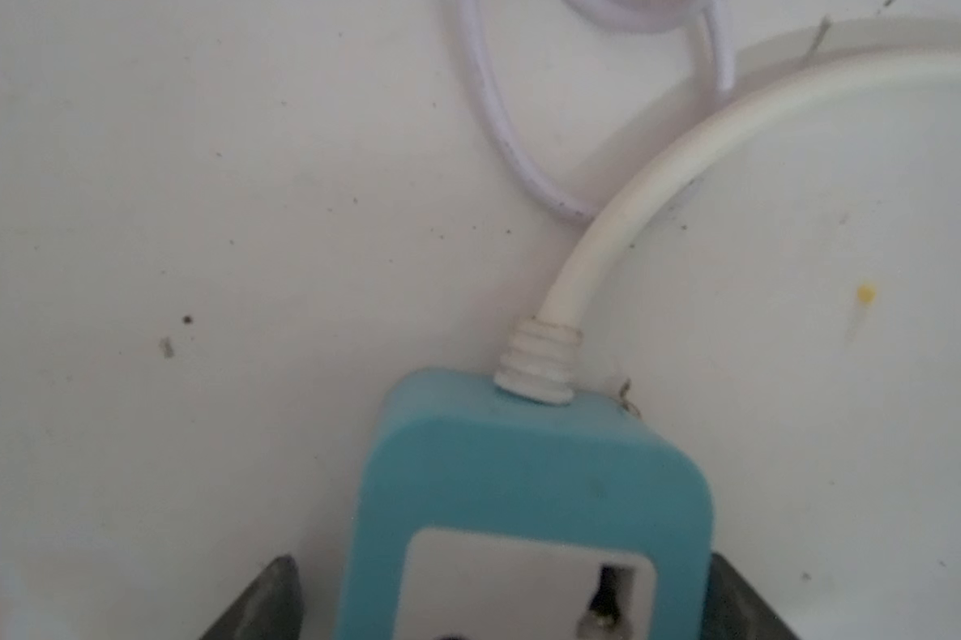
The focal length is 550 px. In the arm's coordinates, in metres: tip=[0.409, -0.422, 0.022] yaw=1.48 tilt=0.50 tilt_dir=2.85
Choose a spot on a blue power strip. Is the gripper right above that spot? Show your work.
Blue power strip: pixel (484, 461)
Going straight down, the gripper lands at: (504, 590)
Gap right in the image ~ -0.004 m
Gap up in the image ~ 0.027 m
Image right, in the arm's axes = (cos(yaw), sin(yaw)) = (cos(1.48), sin(1.48)) = (0.091, 0.996)
Image up, in the arm's axes = (-sin(yaw), cos(yaw)) = (-0.996, 0.091)
Move = gap right * image right + gap up * image up = -0.004 * (0.091, 0.996) + 0.027 * (-0.996, 0.091) = (-0.027, -0.002) m
Target = tip + move = (0.409, -0.422) + (-0.027, -0.002) = (0.382, -0.424) m
Distance to move = sqrt((-0.027)**2 + (-0.002)**2) = 0.027 m
Lined up (within 0.02 m)? 0.027 >= 0.02, so no
